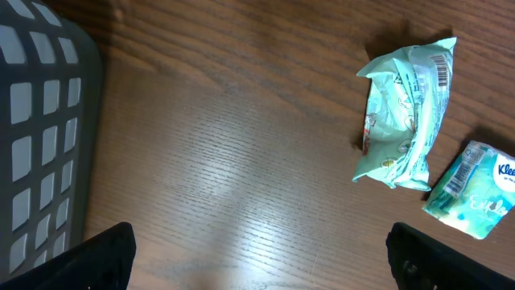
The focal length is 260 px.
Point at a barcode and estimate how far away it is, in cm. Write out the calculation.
Pixel: (438, 59)
Endpoints: (437, 55), (446, 85)
Apparent size = √((446 − 437)² + (85 − 55)²) = 31 px
Actual size ≈ 2.3 cm
Depth = focal length × actual size ÷ apparent size = 260 × 2.3 ÷ 31 = 19.3 cm
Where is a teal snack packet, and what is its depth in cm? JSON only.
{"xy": [410, 73], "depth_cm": 18.2}
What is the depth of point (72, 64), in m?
0.180
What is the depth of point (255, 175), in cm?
25.6
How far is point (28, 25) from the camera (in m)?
0.149
